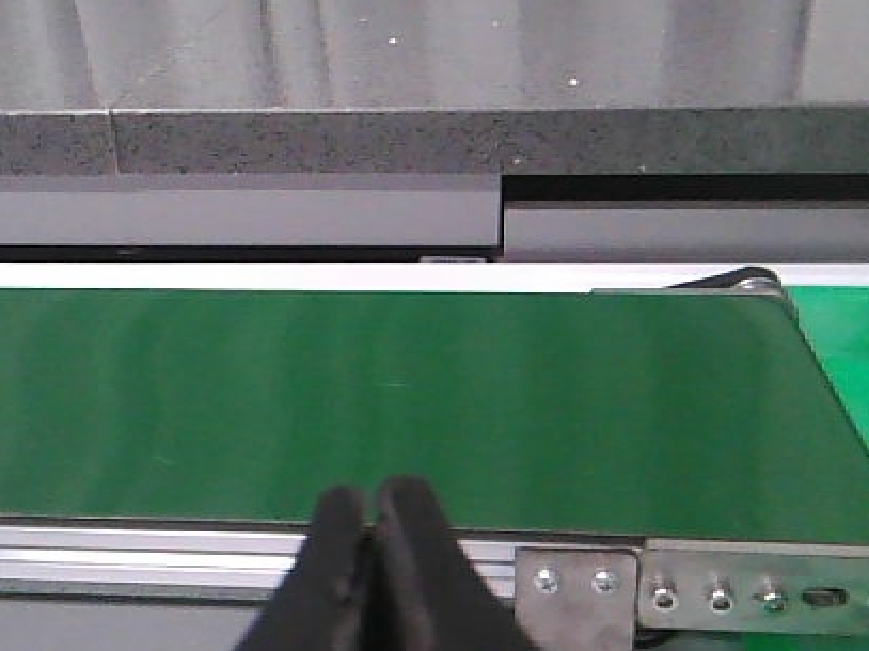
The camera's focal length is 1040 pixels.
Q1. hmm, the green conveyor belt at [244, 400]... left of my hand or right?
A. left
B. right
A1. A

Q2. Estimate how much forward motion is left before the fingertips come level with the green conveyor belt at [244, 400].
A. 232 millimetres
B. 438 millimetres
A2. A

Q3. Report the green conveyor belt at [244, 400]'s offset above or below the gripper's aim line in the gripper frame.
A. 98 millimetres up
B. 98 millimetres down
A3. B

